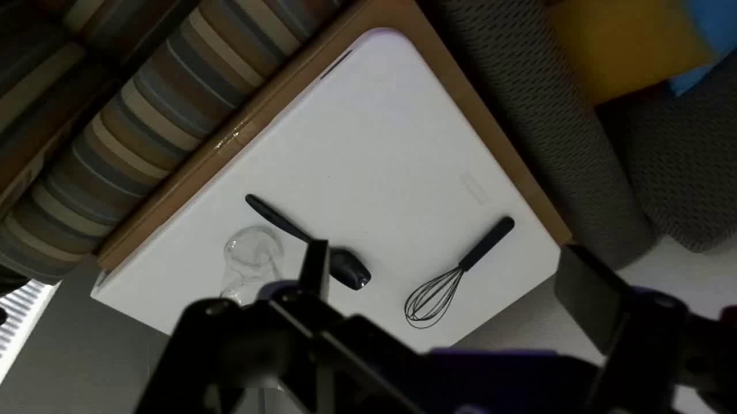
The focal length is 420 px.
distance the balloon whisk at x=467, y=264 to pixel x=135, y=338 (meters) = 0.95
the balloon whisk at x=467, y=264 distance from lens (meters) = 0.77
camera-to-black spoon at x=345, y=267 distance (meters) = 0.69
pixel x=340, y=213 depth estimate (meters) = 0.67
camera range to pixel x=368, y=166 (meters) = 0.63
